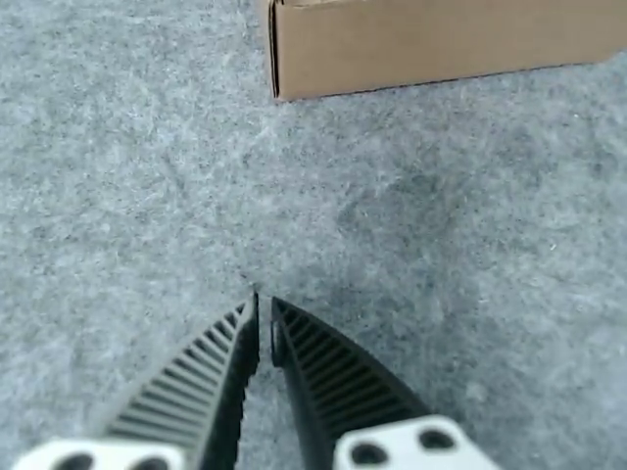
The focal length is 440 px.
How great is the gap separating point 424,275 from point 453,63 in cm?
7.6

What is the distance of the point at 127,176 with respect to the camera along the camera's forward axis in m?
0.159

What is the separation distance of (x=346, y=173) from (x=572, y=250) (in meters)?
0.081

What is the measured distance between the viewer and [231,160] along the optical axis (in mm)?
160

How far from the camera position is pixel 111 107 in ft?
0.546

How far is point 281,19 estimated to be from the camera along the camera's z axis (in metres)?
0.127

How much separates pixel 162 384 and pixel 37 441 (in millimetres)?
79

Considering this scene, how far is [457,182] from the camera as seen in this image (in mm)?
155

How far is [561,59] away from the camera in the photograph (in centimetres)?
16.1

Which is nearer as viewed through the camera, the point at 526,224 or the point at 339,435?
the point at 339,435

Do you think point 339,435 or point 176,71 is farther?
point 176,71

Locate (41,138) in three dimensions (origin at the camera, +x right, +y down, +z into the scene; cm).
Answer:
(-10.0, -3.7, 16.4)

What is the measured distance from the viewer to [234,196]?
157 mm

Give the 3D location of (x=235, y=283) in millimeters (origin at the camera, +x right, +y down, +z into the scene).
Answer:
(-26, 15, 149)

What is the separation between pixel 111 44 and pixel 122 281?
9.4cm

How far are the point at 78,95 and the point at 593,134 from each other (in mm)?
190

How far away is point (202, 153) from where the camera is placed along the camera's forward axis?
0.528ft

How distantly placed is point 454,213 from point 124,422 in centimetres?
11.7

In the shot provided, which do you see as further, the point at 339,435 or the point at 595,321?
the point at 595,321

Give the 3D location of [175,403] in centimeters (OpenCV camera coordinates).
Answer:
(-2.7, 3.2, 8.7)

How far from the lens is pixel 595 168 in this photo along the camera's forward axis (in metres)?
0.156
